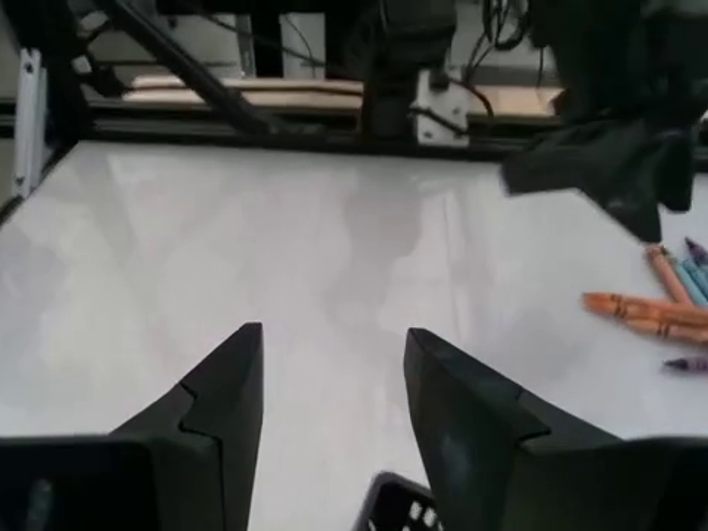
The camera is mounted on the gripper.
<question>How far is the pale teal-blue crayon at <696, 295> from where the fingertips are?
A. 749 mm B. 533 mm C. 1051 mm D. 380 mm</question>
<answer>D.</answer>
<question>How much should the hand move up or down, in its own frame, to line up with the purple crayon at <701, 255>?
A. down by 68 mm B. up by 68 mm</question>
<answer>A.</answer>
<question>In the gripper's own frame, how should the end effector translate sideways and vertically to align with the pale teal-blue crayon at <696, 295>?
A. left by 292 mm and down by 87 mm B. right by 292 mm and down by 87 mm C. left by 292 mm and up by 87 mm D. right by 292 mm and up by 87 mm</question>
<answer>B.</answer>
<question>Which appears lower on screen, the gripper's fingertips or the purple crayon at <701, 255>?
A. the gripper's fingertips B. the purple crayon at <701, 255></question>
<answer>A.</answer>
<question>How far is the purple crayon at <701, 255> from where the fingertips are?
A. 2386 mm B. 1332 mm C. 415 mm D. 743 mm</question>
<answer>C.</answer>
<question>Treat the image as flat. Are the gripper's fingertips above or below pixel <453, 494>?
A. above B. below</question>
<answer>A.</answer>
